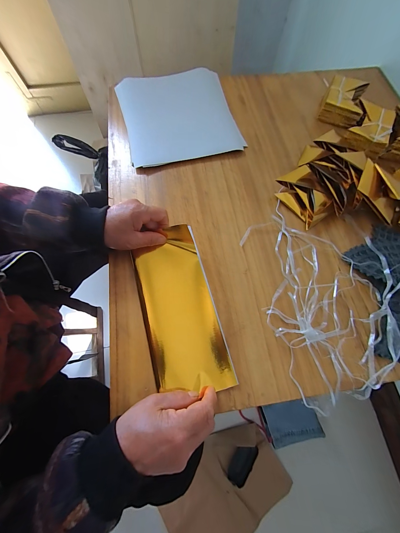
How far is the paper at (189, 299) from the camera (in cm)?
30.4
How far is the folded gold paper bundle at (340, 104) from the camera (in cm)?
45.6
